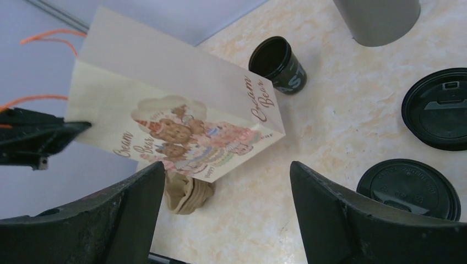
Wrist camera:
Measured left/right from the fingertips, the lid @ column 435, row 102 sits 257 millimetres right.
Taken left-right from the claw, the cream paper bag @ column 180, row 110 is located 61 millimetres left.
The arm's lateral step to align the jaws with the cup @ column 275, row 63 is 85 millimetres right.
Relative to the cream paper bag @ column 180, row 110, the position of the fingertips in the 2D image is lower.
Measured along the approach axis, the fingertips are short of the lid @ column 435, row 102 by 139 millimetres.
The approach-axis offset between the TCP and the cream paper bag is 130 millimetres.
